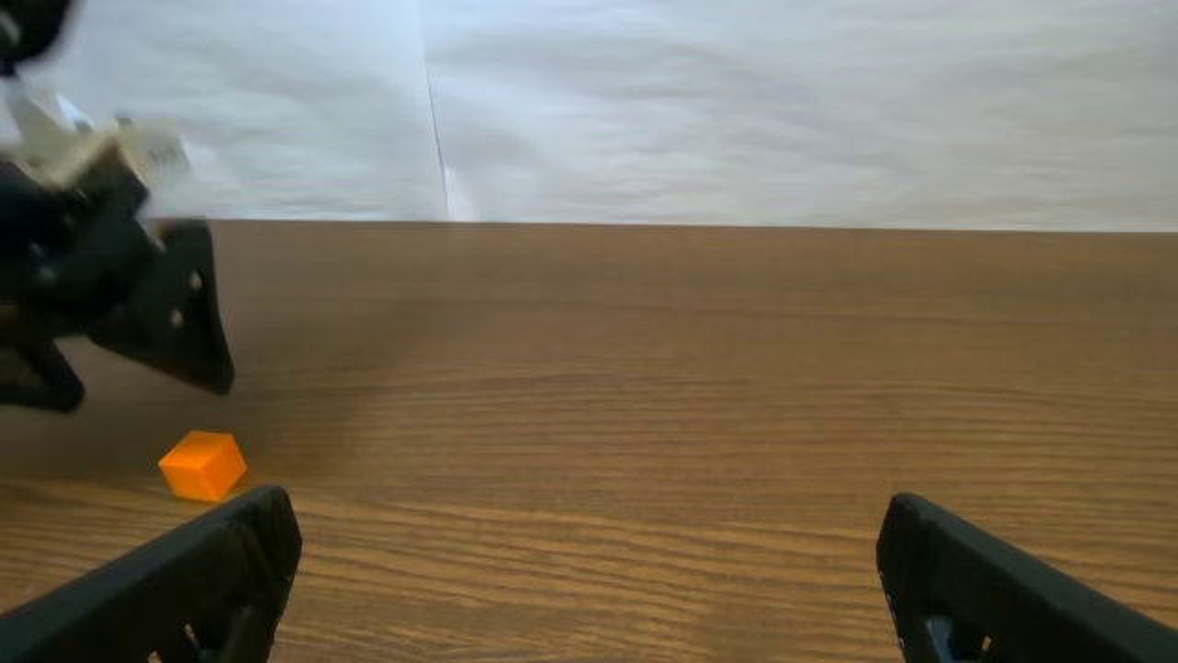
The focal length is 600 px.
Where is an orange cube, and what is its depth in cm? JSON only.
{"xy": [203, 466], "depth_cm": 31.5}
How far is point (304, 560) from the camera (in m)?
0.29
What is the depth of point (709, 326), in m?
0.46
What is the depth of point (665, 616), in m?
0.26
